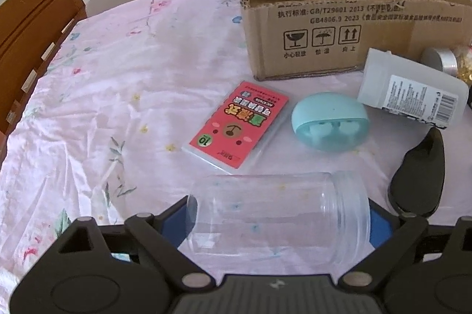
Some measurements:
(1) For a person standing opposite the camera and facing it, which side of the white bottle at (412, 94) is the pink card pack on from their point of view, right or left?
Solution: Right.
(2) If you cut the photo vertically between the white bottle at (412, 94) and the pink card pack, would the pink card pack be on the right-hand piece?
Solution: No.
